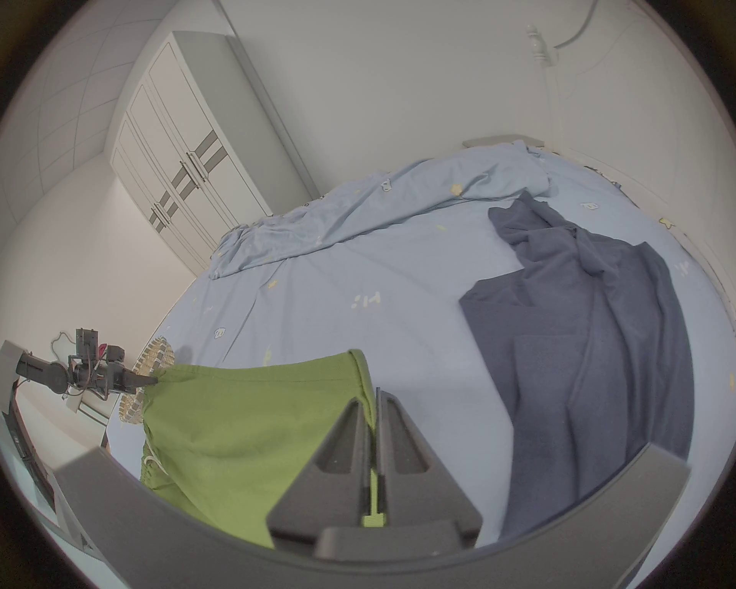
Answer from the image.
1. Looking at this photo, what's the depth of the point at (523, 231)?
24.8 cm
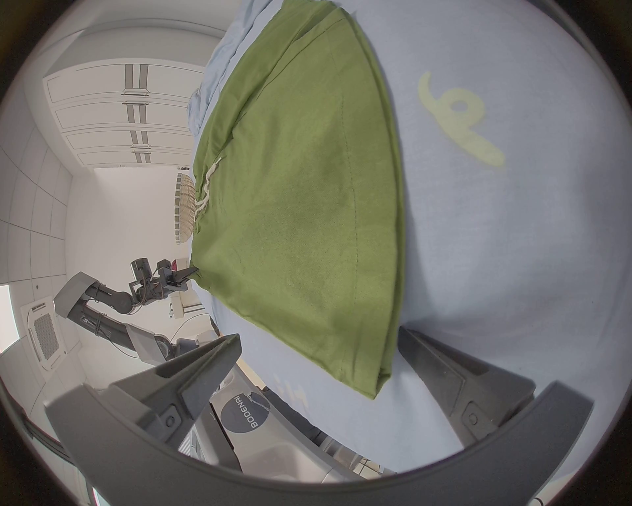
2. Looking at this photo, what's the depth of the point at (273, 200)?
12.7 cm
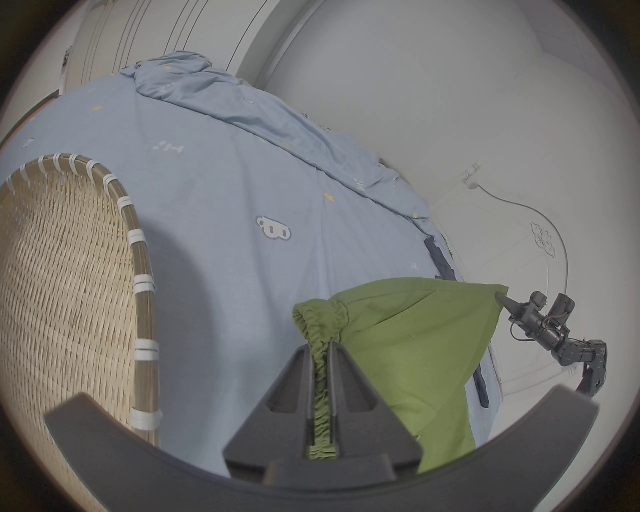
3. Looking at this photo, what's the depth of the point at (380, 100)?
101.4 cm
